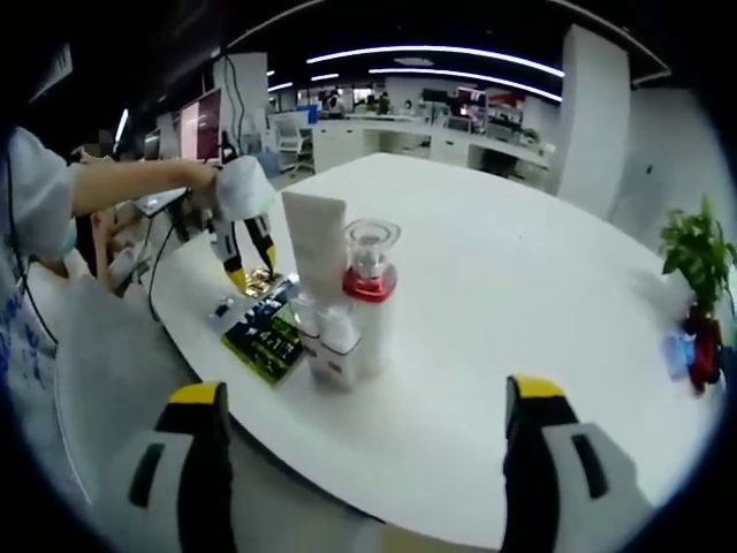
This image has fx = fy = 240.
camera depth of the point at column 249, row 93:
2.9m
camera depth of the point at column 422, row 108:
4.1m
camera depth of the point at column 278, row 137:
3.0m
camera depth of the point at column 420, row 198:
0.6m
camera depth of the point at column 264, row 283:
0.4m
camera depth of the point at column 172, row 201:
0.4m
